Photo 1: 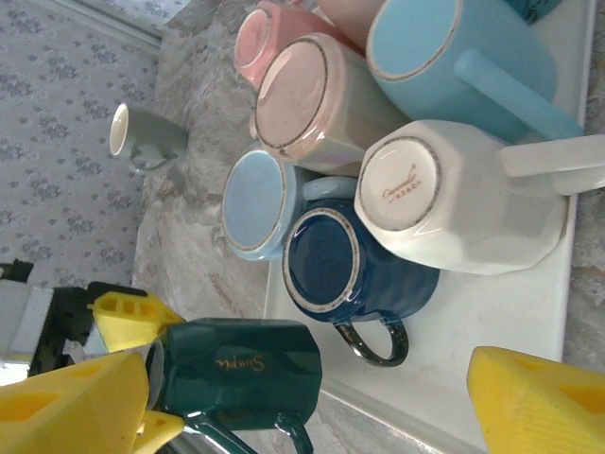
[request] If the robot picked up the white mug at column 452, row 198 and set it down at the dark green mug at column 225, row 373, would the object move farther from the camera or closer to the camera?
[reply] farther
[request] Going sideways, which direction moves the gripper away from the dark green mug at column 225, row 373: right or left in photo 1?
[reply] right
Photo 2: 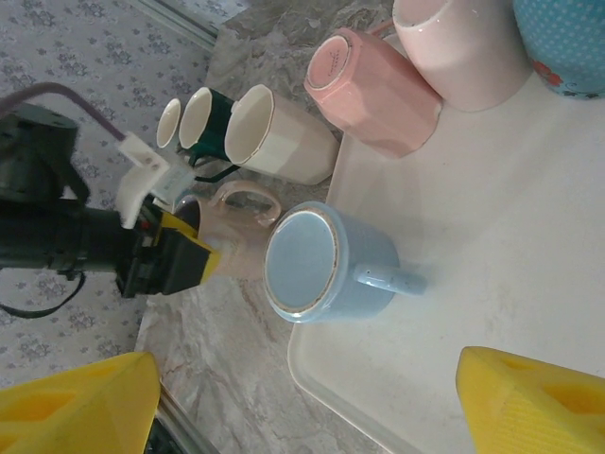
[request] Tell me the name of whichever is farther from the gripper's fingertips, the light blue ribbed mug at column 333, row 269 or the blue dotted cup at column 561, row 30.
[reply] blue dotted cup
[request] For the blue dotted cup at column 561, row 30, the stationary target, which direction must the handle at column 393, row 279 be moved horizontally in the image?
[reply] right
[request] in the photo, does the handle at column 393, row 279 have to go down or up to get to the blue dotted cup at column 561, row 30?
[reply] up
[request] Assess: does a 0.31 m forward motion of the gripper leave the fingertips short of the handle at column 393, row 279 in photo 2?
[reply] No
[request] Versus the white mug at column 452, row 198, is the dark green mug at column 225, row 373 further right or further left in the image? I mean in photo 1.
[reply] left
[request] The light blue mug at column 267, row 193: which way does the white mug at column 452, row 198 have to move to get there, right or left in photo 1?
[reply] left
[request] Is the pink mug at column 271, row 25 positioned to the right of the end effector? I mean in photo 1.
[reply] No
